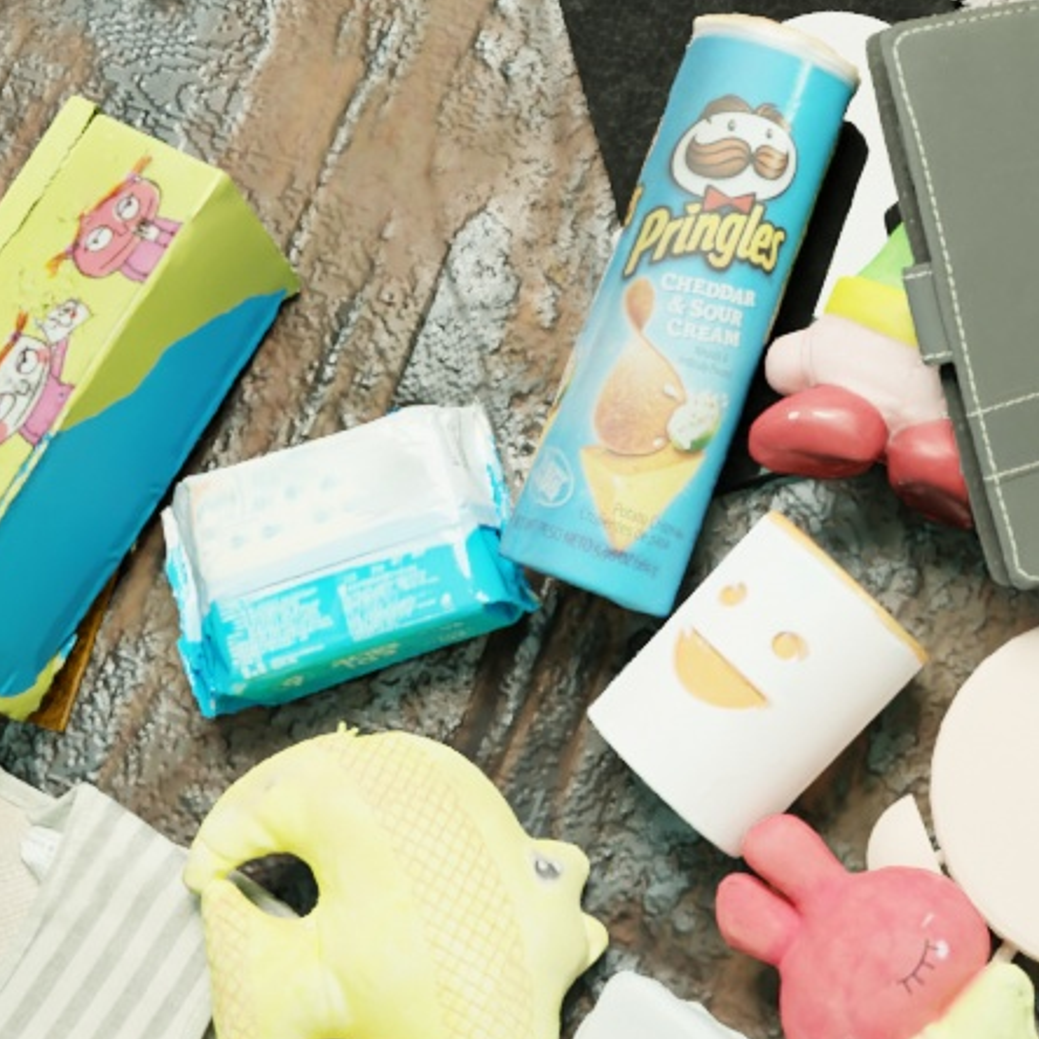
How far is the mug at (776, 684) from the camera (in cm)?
81.5
